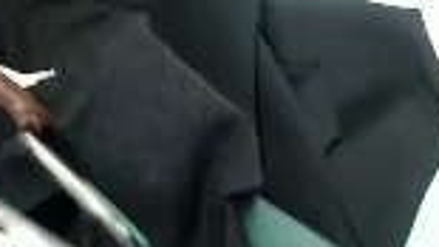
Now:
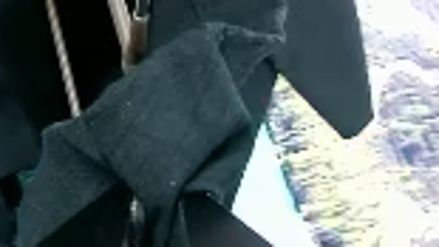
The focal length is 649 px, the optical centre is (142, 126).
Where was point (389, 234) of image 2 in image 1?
out of view
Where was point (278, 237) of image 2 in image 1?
out of view
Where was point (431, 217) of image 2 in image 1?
out of view
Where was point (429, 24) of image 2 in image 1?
out of view
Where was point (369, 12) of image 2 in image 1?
out of view
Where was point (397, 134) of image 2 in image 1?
out of view
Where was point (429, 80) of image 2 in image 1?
out of view
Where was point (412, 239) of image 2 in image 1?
out of view
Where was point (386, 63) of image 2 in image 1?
out of view
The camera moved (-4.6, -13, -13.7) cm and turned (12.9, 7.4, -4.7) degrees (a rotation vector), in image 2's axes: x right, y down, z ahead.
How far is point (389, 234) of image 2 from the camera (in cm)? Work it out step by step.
In image 1: out of view, so can't triangulate
Depth ≈ 55.6 cm
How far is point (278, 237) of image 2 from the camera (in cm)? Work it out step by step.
In image 1: out of view, so can't triangulate
Depth ≈ 53.9 cm
